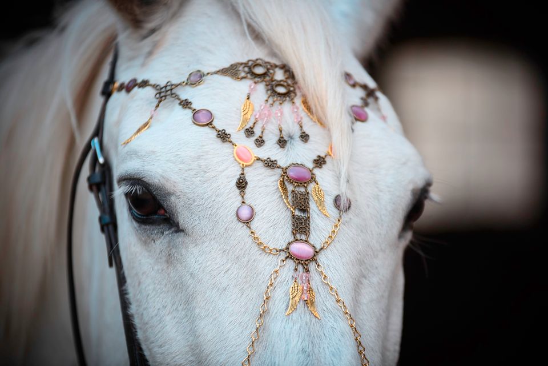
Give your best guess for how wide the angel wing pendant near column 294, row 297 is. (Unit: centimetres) Approximately 0.8cm.
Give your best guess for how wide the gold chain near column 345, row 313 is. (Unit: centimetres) Approximately 0.5cm.
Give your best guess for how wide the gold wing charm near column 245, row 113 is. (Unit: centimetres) Approximately 0.9cm.
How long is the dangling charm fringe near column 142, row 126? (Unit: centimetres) Approximately 4.8cm.
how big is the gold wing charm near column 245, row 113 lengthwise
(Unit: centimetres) Approximately 3.0cm.
